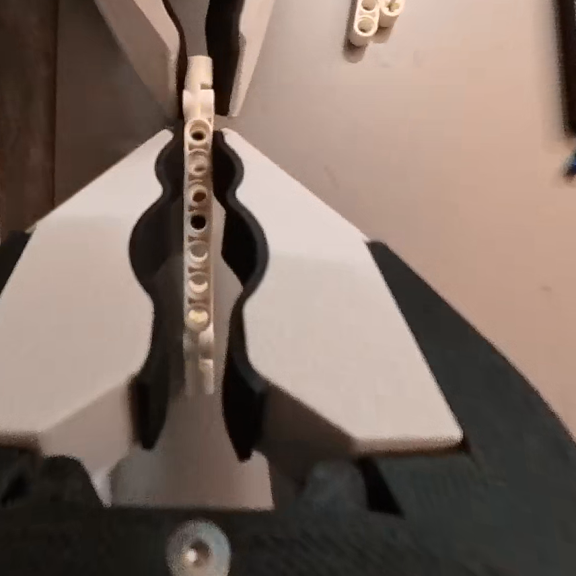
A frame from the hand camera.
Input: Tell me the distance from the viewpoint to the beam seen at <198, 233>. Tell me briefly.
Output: Measured from the camera, the beam seen at <198, 233> is 0.130 meters away.
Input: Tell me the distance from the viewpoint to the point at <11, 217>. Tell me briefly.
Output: Measured from the camera, the point at <11, 217> is 0.166 meters away.
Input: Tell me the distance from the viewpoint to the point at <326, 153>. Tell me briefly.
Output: Measured from the camera, the point at <326, 153> is 0.176 meters away.
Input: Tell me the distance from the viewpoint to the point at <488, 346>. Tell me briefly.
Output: Measured from the camera, the point at <488, 346> is 0.084 meters away.
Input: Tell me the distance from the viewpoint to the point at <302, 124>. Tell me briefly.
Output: Measured from the camera, the point at <302, 124> is 0.175 meters away.
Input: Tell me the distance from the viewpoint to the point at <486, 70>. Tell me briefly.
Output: Measured from the camera, the point at <486, 70> is 0.182 meters away.
